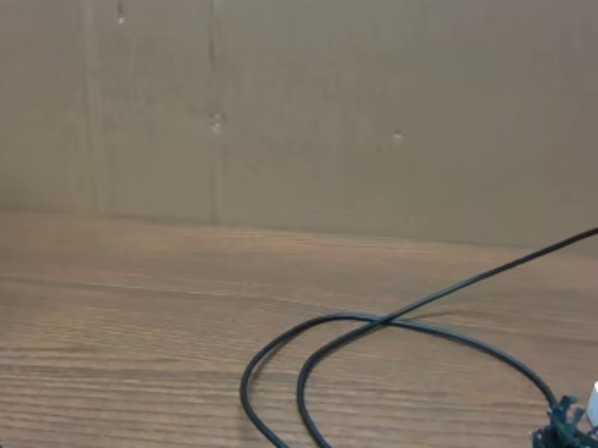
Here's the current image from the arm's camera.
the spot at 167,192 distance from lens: 65.4 cm
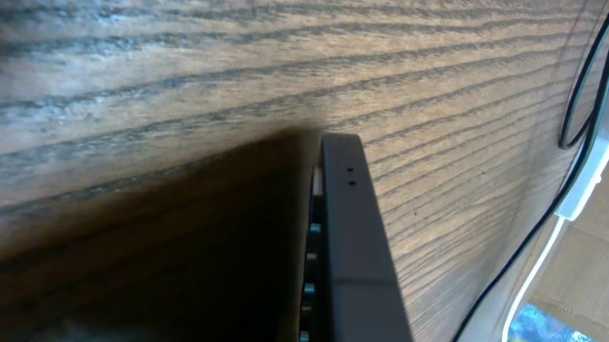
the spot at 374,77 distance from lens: 9.1 cm
